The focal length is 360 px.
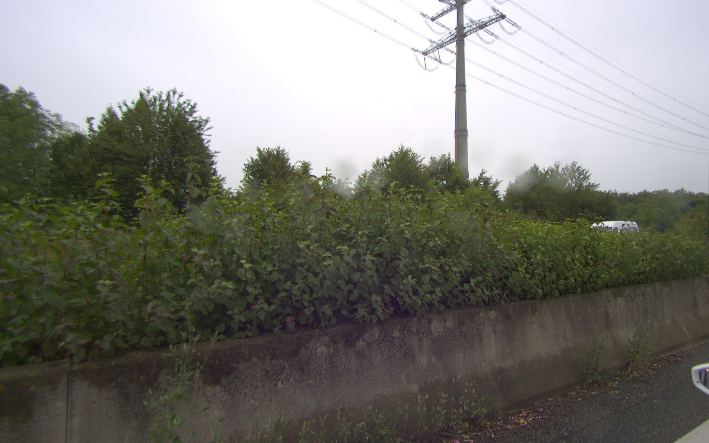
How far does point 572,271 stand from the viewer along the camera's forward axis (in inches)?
148

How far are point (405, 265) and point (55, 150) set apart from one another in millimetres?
28259

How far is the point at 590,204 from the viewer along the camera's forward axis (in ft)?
143

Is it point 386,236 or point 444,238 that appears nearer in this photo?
point 386,236

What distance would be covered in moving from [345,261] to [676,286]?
510 cm

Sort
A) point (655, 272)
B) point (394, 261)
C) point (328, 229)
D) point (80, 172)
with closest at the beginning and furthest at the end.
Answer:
point (394, 261), point (328, 229), point (655, 272), point (80, 172)

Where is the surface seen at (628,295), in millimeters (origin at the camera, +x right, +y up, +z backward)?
(3287, -837, -4407)

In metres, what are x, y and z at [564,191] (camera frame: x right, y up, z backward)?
(23.70, 3.59, -41.55)

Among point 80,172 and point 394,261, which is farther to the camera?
point 80,172

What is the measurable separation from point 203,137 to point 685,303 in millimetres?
27904

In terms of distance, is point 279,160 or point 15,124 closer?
point 15,124

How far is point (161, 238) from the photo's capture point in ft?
6.82

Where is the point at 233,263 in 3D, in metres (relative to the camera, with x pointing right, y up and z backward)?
(-0.91, -0.28, -2.69)

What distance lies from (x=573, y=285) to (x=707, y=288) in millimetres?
3731

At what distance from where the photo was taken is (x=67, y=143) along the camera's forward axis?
24078 mm

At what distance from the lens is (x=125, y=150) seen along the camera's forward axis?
81.8 feet

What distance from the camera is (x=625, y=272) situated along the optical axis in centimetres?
446

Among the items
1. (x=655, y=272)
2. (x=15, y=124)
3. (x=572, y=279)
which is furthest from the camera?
(x=15, y=124)

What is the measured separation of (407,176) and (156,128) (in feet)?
63.0

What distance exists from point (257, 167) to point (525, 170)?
114 feet

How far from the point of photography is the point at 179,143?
2492 cm

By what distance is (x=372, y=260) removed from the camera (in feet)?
8.72

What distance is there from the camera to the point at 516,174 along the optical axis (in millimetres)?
54854
